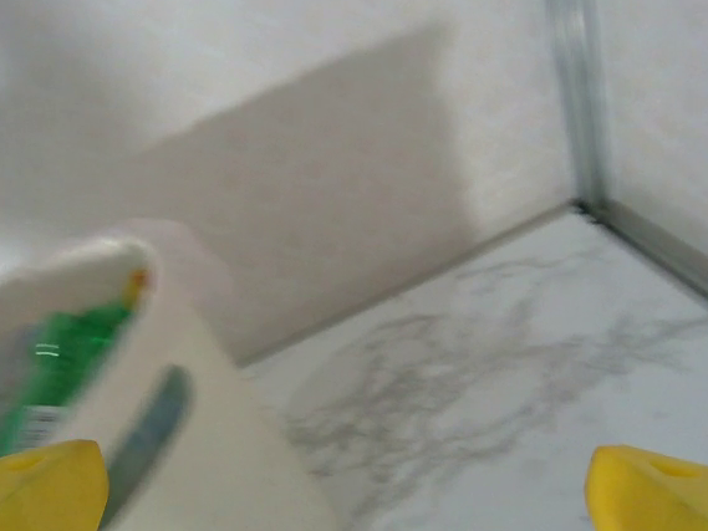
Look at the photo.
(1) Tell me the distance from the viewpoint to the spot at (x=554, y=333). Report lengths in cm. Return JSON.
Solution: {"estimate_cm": 50.5}
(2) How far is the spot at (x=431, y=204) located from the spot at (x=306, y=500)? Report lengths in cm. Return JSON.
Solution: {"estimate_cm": 39.5}
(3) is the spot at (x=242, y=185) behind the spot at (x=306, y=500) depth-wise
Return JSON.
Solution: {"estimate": true}
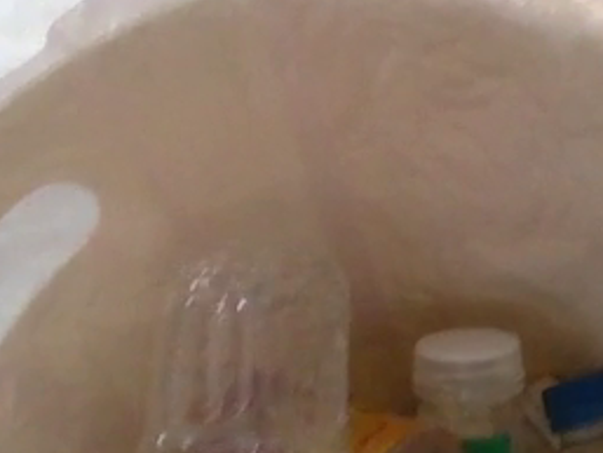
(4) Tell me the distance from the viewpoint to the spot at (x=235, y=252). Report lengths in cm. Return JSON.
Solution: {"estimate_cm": 29.4}
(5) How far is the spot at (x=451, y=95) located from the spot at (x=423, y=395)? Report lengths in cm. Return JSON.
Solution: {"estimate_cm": 12.9}
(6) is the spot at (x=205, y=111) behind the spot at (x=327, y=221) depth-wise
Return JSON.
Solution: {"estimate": false}
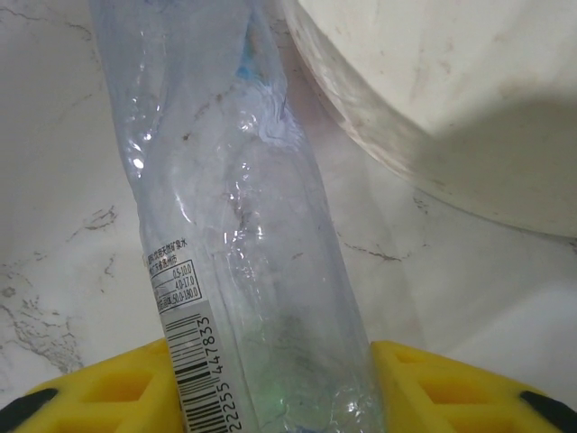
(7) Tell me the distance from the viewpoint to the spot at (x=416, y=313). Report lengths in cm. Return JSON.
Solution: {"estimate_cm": 11.4}
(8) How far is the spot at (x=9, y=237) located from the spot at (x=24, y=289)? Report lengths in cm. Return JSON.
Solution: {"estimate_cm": 2.4}
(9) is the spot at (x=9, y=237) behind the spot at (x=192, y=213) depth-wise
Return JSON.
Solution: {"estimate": true}
